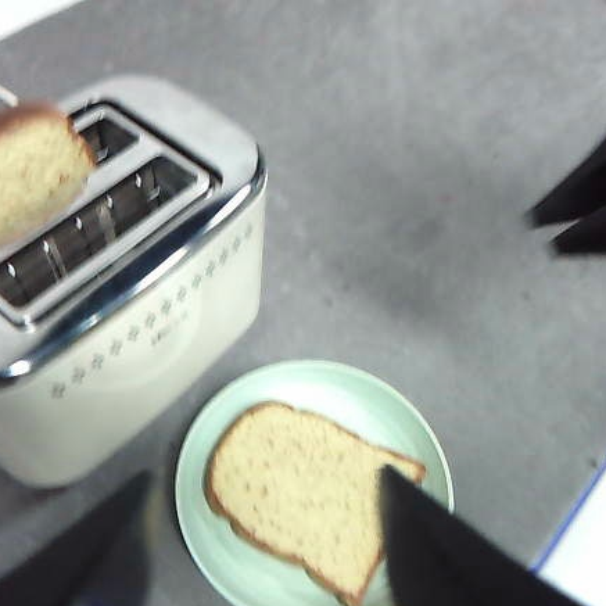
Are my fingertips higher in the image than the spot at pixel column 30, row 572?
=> yes
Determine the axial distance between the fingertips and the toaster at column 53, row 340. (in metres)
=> 0.206
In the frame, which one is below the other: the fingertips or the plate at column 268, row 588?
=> the plate at column 268, row 588
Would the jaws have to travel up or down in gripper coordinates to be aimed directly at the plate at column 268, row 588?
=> down
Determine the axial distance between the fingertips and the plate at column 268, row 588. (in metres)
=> 0.244
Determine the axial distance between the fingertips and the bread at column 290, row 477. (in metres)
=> 0.294
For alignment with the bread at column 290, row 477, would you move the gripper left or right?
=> right
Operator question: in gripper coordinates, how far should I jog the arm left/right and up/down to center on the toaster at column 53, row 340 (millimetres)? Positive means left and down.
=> (115, 49)
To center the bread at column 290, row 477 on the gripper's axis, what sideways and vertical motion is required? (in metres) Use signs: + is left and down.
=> (-0.015, 0.192)
